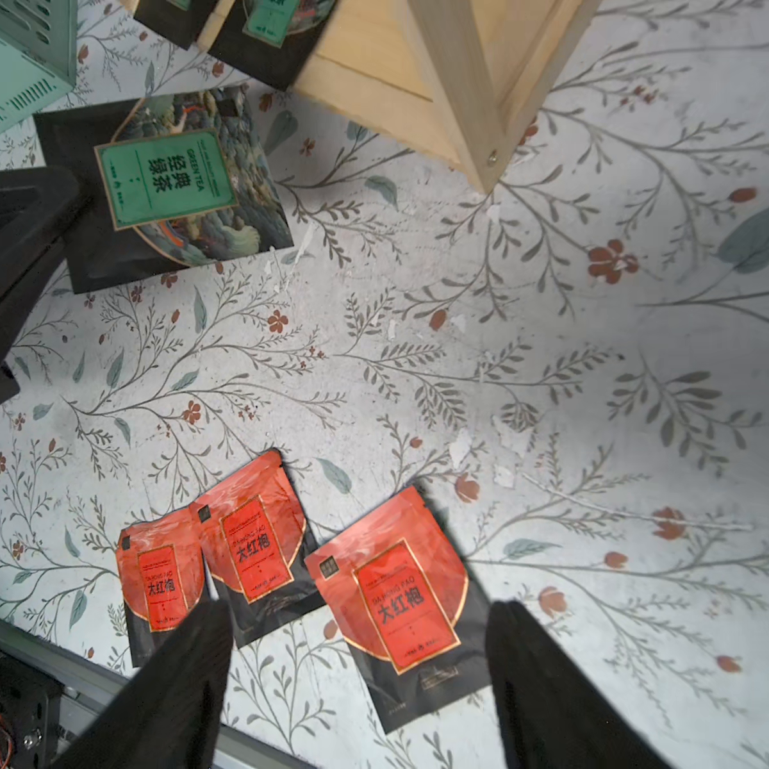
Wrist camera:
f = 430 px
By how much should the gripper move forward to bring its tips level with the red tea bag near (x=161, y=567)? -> About 14.4 centimetres along the axis.
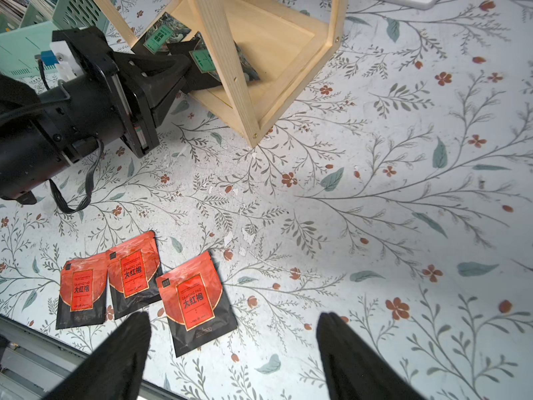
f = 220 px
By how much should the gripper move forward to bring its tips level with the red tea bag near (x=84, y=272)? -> About 18.0 centimetres along the axis.
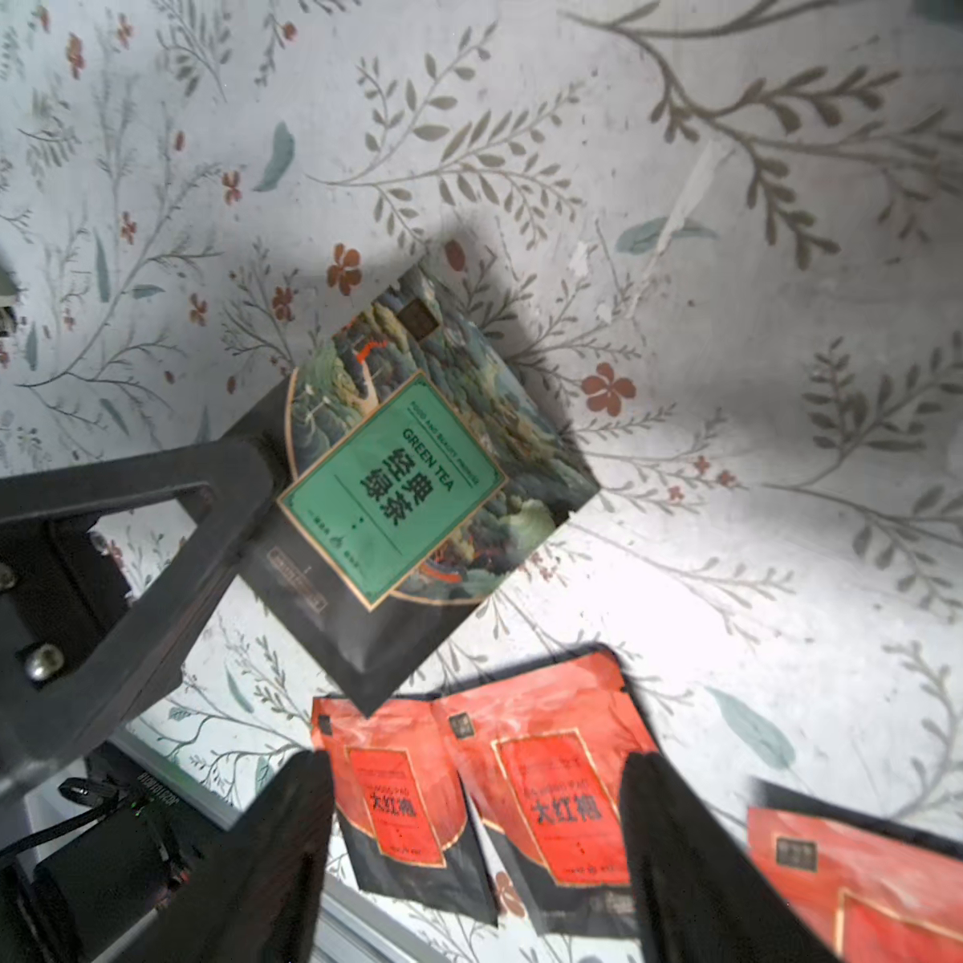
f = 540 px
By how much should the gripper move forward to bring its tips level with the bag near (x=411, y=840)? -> About 7.7 centimetres along the axis.
